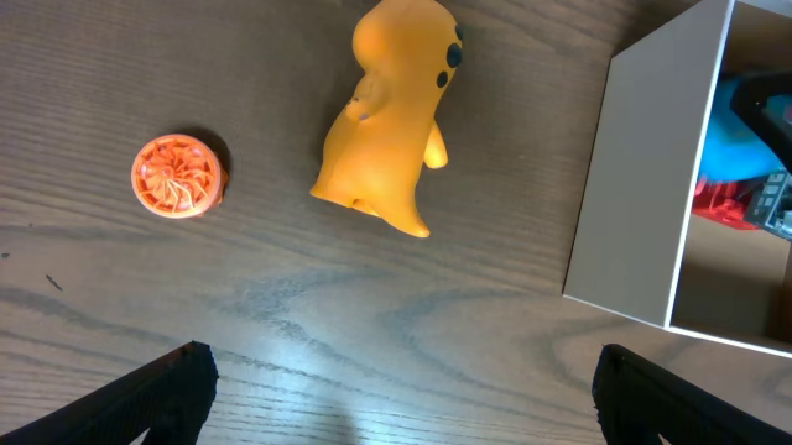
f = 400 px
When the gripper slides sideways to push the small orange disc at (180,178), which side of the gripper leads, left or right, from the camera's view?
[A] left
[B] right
A
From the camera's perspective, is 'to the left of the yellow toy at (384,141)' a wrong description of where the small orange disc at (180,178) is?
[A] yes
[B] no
B
